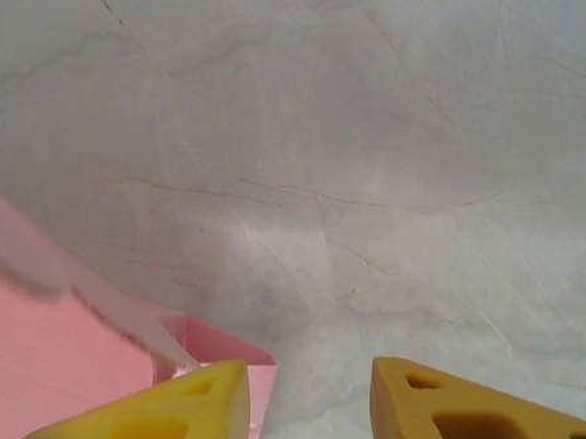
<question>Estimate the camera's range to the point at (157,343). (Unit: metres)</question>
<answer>0.202 m</answer>
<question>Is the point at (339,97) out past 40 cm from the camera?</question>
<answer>no</answer>
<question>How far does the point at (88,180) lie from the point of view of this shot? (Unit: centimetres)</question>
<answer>20.5 cm</answer>
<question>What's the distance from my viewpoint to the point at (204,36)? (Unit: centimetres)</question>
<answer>20.0 cm</answer>
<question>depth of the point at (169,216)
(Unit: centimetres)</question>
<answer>20.1 cm</answer>
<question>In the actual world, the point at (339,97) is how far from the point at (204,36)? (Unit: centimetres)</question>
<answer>5.9 cm</answer>
